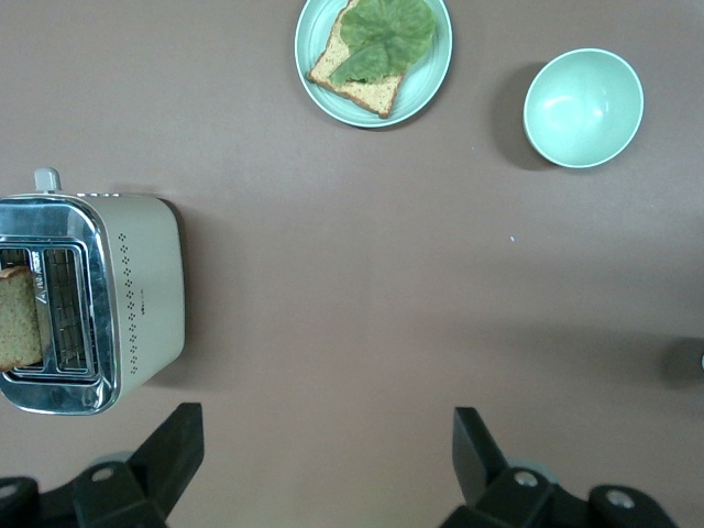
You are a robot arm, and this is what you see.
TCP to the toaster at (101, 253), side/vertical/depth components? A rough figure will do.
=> Left by 260 millimetres, up by 53 millimetres and forward by 291 millimetres
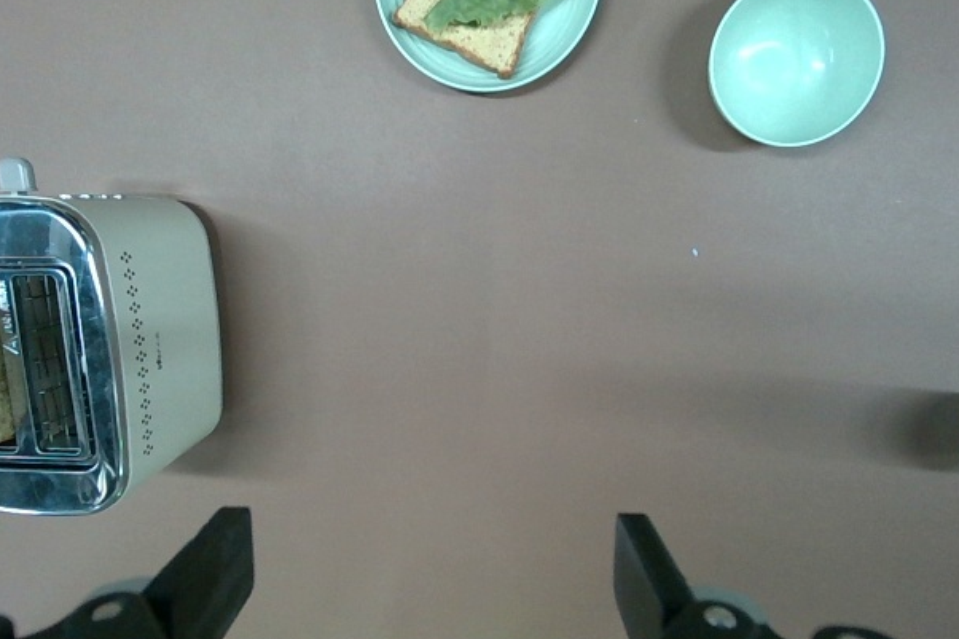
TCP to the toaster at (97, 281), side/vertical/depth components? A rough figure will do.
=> Left by 266 millimetres, up by 60 millimetres and forward by 291 millimetres
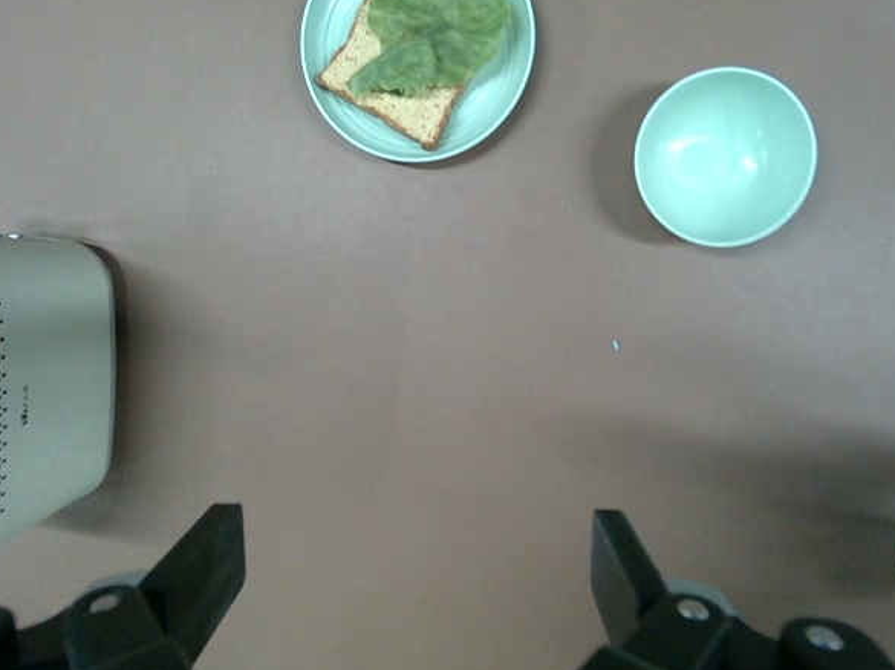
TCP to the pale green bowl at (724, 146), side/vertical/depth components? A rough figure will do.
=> Right by 232 millimetres, up by 175 millimetres and forward by 342 millimetres
